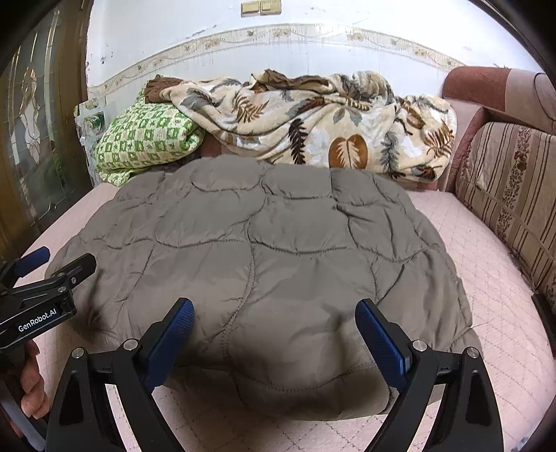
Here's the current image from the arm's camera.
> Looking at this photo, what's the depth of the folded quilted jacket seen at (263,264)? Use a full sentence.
As far as I can tell, the folded quilted jacket seen at (263,264) is 15.4 centimeters from the camera.
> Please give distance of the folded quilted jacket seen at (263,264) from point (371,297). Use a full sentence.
The straight-line distance between the folded quilted jacket seen at (263,264) and point (371,297) is 8.5 centimeters.
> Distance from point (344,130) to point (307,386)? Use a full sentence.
Measured point to point, point (307,386) and point (344,130) are 58.9 centimeters apart.
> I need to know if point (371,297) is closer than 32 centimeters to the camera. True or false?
True.
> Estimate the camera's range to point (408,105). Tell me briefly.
The distance from the camera to point (408,105) is 52.8 centimeters.
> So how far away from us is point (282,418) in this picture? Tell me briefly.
The distance from the camera to point (282,418) is 11.1 centimeters.
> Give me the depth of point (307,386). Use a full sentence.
Relative to the camera, point (307,386) sits at a depth of 10.7 centimeters.
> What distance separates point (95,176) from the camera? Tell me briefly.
The picture puts point (95,176) at a depth of 79.4 centimeters.
